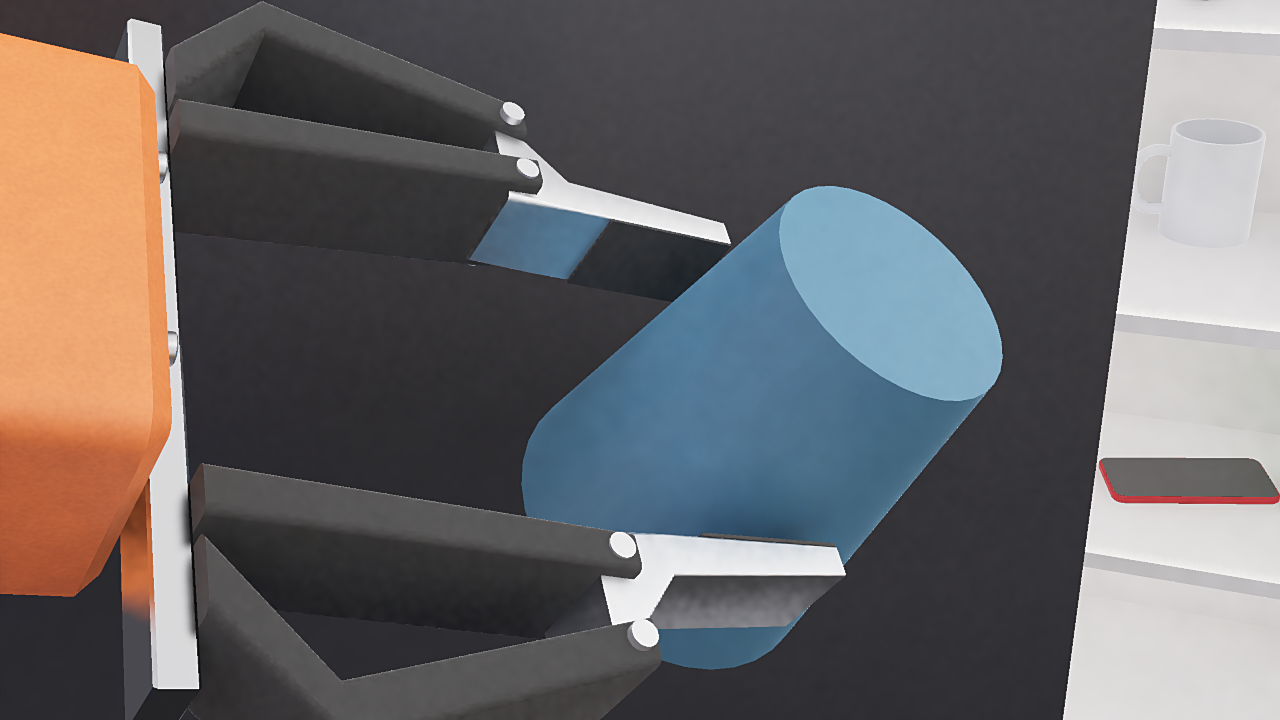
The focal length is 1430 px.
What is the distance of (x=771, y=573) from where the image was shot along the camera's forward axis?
0.780 feet

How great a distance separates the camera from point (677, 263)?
0.949 feet

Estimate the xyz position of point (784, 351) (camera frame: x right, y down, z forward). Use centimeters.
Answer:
(2.4, -0.1, 24.0)

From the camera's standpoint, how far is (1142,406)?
1524 millimetres

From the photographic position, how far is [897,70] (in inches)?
19.72

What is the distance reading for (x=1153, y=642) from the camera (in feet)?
5.14

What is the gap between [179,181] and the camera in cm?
23.6

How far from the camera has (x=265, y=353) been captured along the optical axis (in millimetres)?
462

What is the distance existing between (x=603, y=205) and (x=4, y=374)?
0.13m

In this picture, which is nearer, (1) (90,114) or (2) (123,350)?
(2) (123,350)

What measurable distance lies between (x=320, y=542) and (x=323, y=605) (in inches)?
0.71

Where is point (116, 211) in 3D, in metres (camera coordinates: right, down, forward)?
(-0.072, -0.020, 0.196)

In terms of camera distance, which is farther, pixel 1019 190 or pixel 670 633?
pixel 1019 190

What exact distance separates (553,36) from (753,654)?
0.24 metres

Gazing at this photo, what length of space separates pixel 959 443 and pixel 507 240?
353mm

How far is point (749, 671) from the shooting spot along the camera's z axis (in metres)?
0.59

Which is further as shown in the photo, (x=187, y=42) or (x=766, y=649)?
(x=766, y=649)
